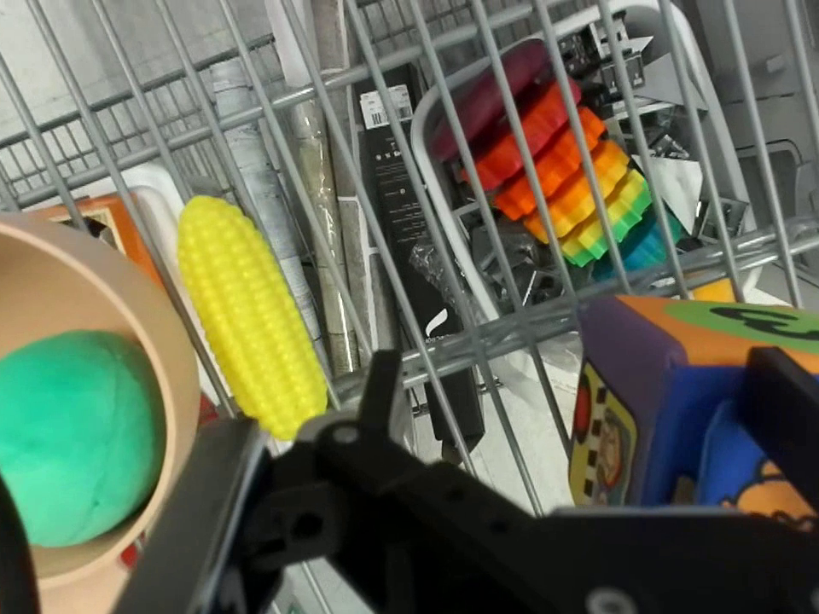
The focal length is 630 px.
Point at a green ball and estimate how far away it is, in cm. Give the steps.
Position in the image: (60, 438)
Opposite edges: (28, 345), (126, 517)
Span in the image = sqrt((126 - 28)^2 + (517 - 345)^2) = 198 px
Physical span: about 6.2 cm
Depth = focal length * physical span / span in the image = 630 * 6.2 / 198 = 19.7 cm
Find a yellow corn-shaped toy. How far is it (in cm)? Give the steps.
Position in the image: (247, 312)
Opposite edges: (205, 335), (293, 296)
Span in the image = sqrt((293 - 205)^2 + (335 - 296)^2) = 96 px
Physical span: about 3.1 cm
Depth = focal length * physical span / span in the image = 630 * 3.1 / 96 = 20.3 cm
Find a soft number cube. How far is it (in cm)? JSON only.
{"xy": [645, 384], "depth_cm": 17.4}
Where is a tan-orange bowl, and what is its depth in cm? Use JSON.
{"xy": [119, 289], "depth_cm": 18.1}
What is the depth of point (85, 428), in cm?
18.5
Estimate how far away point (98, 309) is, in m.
0.218
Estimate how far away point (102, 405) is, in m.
0.188
